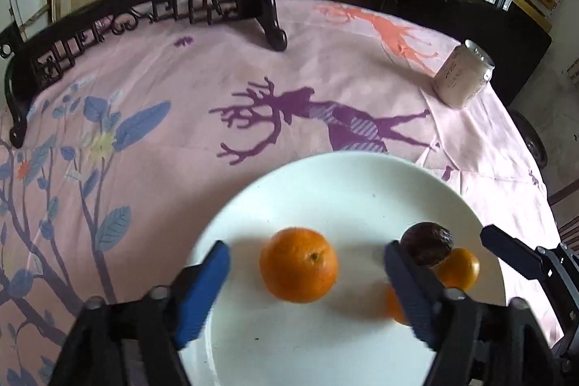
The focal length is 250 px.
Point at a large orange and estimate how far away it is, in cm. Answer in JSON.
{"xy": [299, 265], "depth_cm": 12.7}
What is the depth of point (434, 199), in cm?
19.1
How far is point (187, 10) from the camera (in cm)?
24.3
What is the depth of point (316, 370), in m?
0.13
